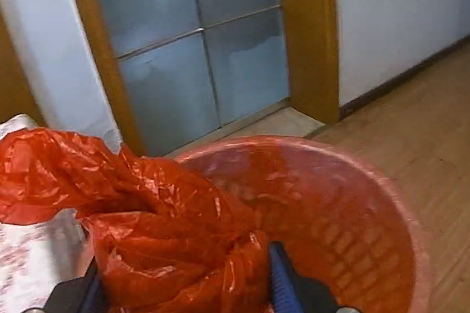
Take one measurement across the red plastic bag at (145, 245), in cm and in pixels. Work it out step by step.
Physical span ~ 4.9 cm
Endpoints: (107, 294), (202, 175)
Span in the image = sqrt((202 - 107)**2 + (294 - 175)**2) = 152 px
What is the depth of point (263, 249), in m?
0.113
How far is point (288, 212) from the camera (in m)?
0.378
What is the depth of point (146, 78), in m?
1.391
